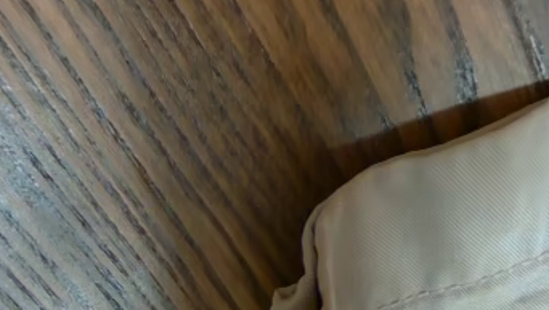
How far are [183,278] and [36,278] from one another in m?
0.03

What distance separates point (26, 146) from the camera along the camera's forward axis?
85mm

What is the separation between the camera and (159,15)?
8.0 centimetres

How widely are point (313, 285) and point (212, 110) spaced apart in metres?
0.03

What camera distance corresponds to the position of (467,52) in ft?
0.27

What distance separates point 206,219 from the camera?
89mm

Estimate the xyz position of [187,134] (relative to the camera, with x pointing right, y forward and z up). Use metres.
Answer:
(-0.014, 0.085, 0.003)

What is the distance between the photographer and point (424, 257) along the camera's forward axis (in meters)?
0.09

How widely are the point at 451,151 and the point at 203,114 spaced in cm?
4.0

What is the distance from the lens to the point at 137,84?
82mm

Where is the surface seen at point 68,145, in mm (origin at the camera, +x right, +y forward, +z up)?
(-33, 85, 1)

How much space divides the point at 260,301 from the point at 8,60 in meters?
0.06

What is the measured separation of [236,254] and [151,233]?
0.049 feet

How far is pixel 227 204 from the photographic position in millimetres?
88

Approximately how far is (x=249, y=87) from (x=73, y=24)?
27mm

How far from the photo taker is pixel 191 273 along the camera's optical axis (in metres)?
0.09

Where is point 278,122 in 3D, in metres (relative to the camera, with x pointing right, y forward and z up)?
(0.001, 0.084, 0.005)

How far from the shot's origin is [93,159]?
3.37 inches
